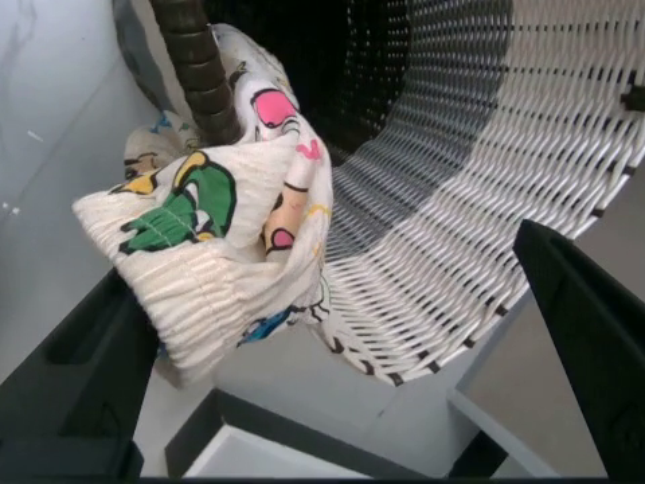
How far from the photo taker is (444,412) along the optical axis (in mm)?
1108

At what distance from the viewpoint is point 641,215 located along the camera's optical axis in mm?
984

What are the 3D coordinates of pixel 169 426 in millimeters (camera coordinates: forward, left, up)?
(793, 282, -341)

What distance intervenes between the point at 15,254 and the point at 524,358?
40.68 inches

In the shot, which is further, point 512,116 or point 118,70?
point 118,70

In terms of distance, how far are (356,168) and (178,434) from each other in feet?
1.980

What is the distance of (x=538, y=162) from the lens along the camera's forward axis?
1.241 ft

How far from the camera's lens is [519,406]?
38.86 inches

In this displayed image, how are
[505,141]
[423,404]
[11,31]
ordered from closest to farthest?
[505,141], [11,31], [423,404]

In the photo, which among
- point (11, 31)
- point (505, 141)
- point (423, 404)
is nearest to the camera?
point (505, 141)

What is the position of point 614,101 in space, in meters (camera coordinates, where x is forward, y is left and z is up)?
(0.338, -0.227, 0.109)

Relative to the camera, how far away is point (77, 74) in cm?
55.0

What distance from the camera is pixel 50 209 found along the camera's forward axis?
1.941ft

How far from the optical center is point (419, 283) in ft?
1.276

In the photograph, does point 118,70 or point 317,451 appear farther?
point 317,451

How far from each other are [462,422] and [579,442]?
0.324 m

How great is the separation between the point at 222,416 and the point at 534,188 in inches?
24.33

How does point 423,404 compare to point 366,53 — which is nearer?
point 366,53

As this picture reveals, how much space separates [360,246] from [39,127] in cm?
44.8

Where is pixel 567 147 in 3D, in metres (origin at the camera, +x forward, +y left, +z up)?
(0.363, -0.204, 0.079)

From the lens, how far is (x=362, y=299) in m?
0.379

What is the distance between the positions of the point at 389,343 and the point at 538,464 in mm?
804

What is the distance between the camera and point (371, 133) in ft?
1.876
